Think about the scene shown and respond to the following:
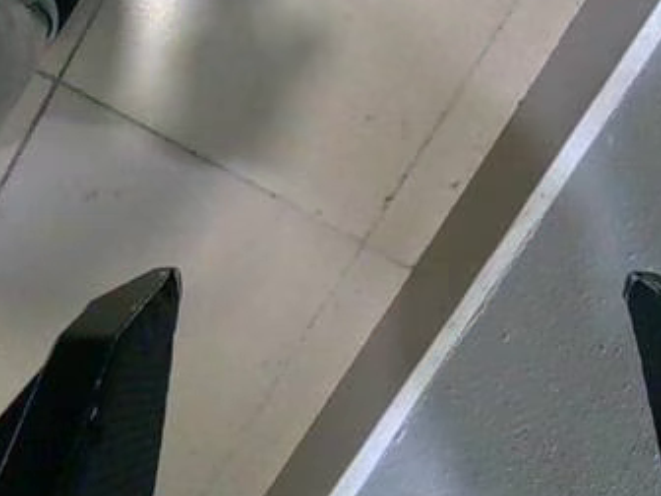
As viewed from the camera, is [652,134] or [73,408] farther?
[652,134]

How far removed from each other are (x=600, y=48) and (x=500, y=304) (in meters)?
0.219

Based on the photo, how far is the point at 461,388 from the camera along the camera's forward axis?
64.0 cm

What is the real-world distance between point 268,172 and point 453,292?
19.2 cm

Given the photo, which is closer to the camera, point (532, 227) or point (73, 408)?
point (73, 408)

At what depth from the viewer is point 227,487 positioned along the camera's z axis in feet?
2.607

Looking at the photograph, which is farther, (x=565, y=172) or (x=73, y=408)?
(x=565, y=172)

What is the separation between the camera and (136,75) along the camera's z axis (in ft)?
2.131

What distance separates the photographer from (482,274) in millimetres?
660

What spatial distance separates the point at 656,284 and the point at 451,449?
542mm

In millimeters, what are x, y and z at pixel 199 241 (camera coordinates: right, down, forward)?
(-116, -7, 710)

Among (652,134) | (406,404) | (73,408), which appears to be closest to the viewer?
(73,408)

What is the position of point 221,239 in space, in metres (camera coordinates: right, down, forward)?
(-0.097, -0.009, 0.715)

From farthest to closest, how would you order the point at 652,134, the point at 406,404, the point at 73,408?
the point at 406,404
the point at 652,134
the point at 73,408

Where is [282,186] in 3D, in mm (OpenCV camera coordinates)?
(-43, -56, 713)

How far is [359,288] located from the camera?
0.757m

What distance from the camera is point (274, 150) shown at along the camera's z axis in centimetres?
70.1

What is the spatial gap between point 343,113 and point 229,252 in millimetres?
162

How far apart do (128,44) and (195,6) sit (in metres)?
0.062

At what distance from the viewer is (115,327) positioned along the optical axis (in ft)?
0.289

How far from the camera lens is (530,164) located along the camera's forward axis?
662 millimetres

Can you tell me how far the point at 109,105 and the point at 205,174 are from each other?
9.9cm

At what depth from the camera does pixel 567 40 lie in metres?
0.661
